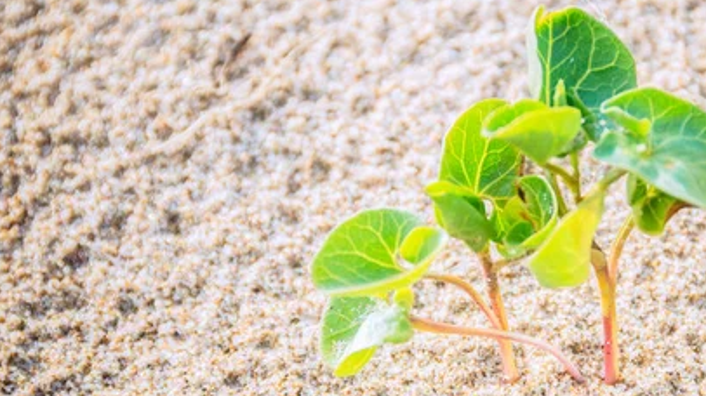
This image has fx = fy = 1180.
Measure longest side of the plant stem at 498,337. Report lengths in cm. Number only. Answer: 4.4
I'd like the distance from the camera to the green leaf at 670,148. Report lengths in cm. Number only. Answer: 26.3
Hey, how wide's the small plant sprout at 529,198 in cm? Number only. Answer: 9.9
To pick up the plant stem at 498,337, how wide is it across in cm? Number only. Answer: 0.2
